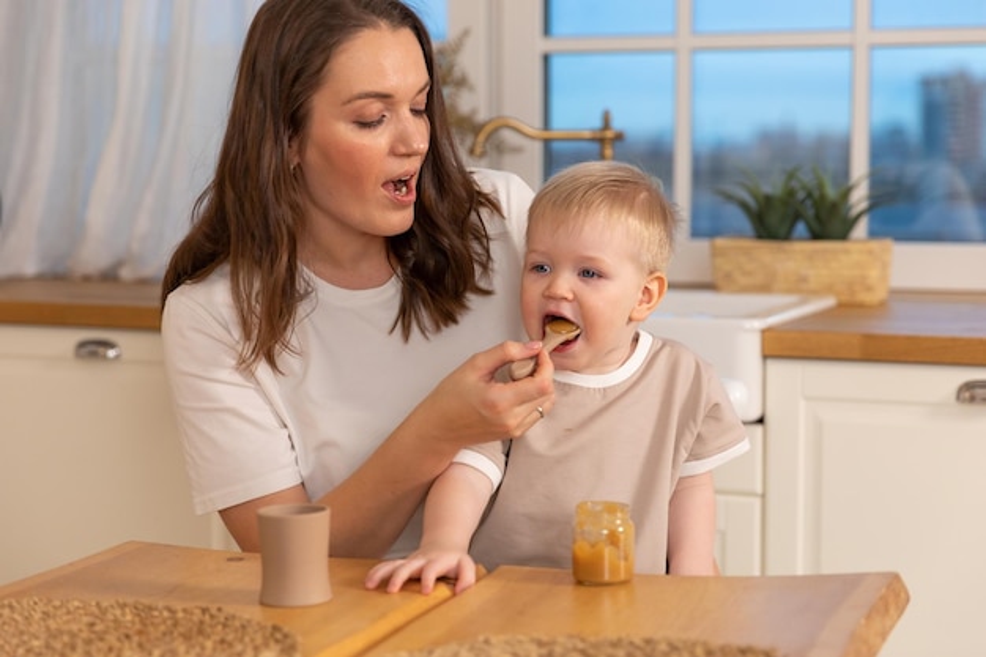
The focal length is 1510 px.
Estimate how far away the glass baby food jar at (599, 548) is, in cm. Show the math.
Edge pixels: (603, 501), (603, 584)
Physical size ≈ 7.4 cm
Size in pixels = 584 − 501 = 83 px
Distance from the camera = focal length × physical size / size in pixels = 1510 × 7.4 / 83 = 134.6 cm
